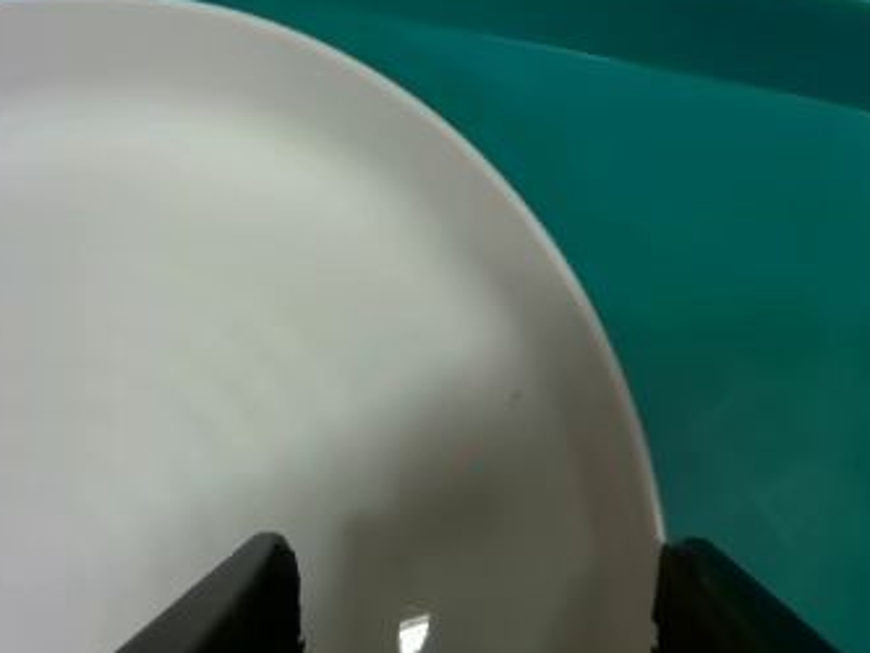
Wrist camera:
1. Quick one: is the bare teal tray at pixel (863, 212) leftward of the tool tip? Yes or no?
No.
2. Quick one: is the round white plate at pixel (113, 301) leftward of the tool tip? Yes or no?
Yes.
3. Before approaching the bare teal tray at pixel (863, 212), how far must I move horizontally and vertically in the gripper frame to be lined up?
To line the gripper up with the bare teal tray at pixel (863, 212) in its own frame, it should move 6.3 cm to the right and 2.2 cm up.
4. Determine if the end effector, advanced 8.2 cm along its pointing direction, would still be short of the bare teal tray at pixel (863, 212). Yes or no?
No.
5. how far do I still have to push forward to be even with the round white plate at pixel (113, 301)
The forward distance from the fingertips along the tool axis to the round white plate at pixel (113, 301) is 5.2 cm.
